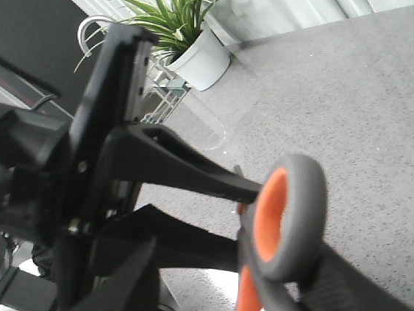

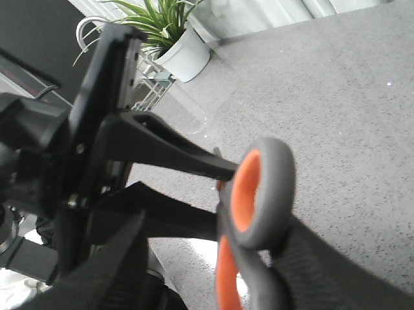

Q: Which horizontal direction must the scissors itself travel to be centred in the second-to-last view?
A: Left.
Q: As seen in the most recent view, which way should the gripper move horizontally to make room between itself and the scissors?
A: Left.
